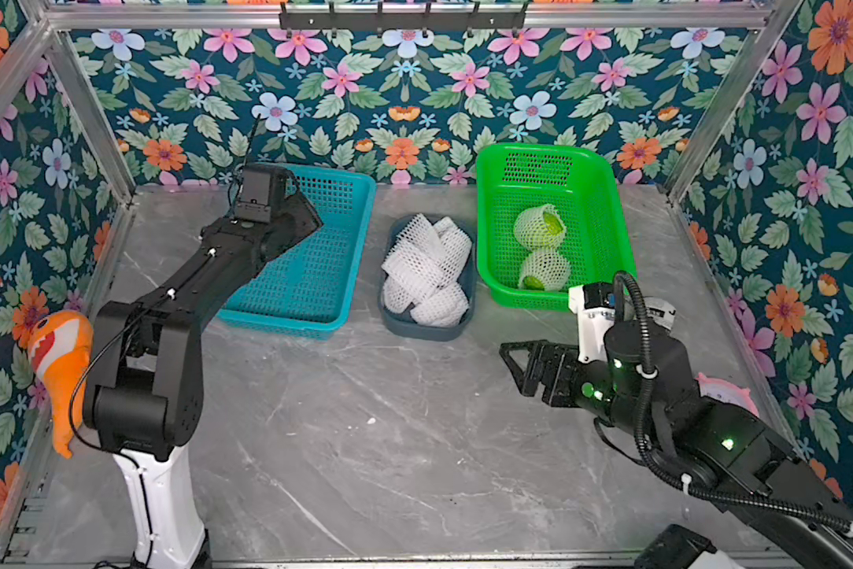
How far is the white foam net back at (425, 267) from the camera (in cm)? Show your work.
Endpoints: (424, 320), (426, 214)
True span ≈ 19.9 cm
Span in the image = √((426 - 424)² + (320 - 214)²) = 106 px
Focal length ≈ 580 px
Depth = focal length × true span / span in the image = 580 × 19.9 / 106 = 108.9 cm
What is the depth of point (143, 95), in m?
1.077
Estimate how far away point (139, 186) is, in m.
1.247
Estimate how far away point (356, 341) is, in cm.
99.8
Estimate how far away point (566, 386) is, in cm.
64.4
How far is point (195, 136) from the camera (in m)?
1.151
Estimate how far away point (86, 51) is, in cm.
101.7
